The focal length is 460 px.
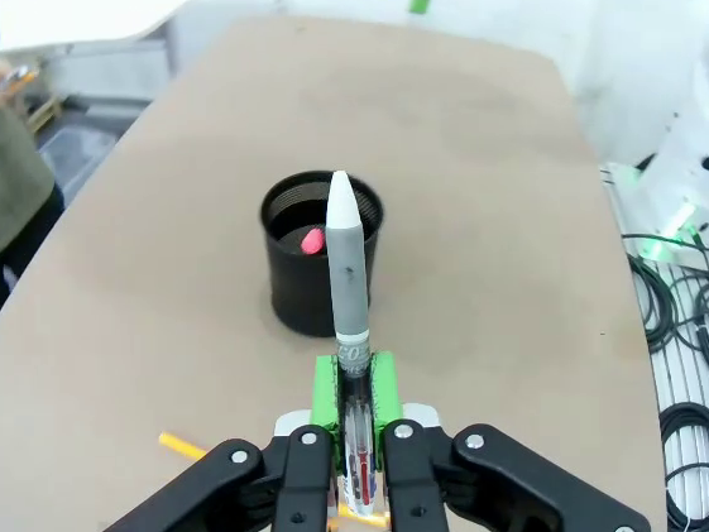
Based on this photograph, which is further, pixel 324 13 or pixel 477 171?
pixel 324 13

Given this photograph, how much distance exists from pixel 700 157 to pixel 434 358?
534mm

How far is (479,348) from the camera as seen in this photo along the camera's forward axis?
35.1 centimetres

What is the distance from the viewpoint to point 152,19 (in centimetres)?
78.4

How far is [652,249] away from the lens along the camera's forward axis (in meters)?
0.622

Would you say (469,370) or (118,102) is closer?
(469,370)

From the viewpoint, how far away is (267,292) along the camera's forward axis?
14.68 inches

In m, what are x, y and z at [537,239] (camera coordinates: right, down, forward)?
(0.182, -0.026, 0.430)

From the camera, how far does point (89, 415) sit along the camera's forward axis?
0.955 ft

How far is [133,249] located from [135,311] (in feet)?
0.233

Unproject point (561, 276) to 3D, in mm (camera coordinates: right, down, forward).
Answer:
(196, 10, 403)

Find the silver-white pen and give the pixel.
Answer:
(346, 268)

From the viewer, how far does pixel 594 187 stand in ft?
1.610

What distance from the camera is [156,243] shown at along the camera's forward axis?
1.309ft

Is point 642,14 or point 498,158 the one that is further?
point 642,14

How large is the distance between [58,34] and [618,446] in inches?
45.87

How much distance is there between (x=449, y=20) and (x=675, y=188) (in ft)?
3.988

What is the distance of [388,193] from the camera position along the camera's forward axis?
0.456 m
